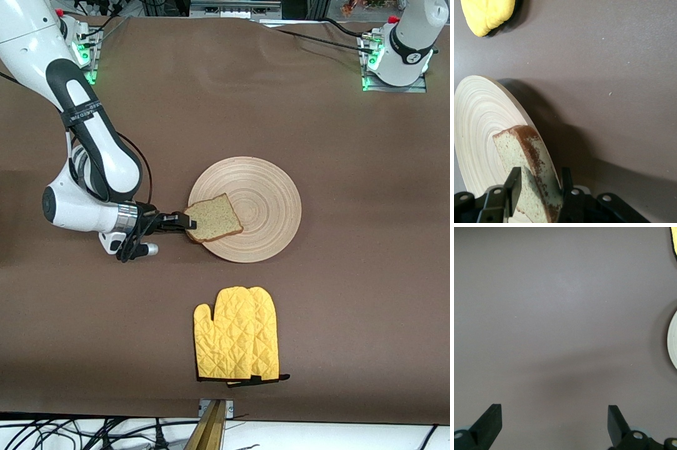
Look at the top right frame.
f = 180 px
Seen from the camera, the bread at (x=536, y=176) lies at a depth of 152 millimeters.
The distance from the spot at (x=536, y=198) to the bread at (x=536, y=176) is 23 millimeters.
The 3D distance between the spot at (x=458, y=207) and the spot at (x=603, y=40) comes to 158 millimeters.
The spot at (x=478, y=146) has a depth from the camera of 317 millimeters.
Seen from the camera, the spot at (x=536, y=198) lies at a depth of 158 millimeters.
Relative to the camera, the spot at (x=664, y=215) sits at a depth of 153 millimeters.
Measured from the camera, the spot at (x=515, y=126) is 173 millimeters away.
From the viewpoint of this photo, the spot at (x=603, y=40) is 155 millimeters away.
